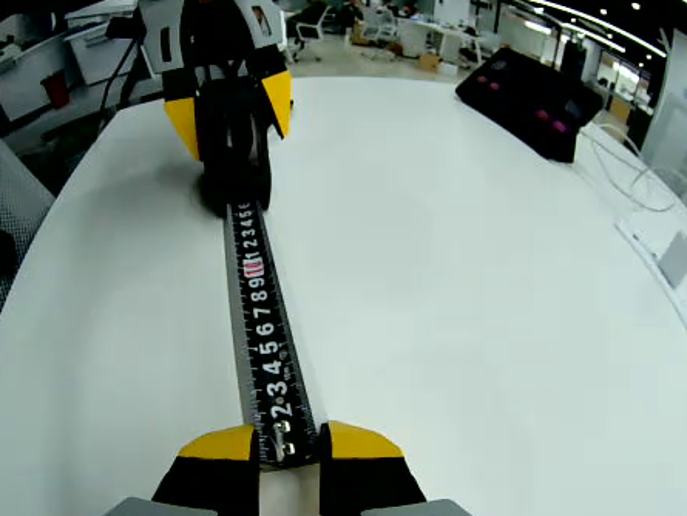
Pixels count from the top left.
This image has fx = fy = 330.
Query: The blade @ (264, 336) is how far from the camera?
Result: 144 mm
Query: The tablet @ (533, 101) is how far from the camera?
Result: 393 mm
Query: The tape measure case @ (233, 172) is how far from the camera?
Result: 201 mm
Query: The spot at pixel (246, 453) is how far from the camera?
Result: 75 mm
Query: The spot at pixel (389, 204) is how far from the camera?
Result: 239 mm
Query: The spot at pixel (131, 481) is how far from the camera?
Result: 91 mm
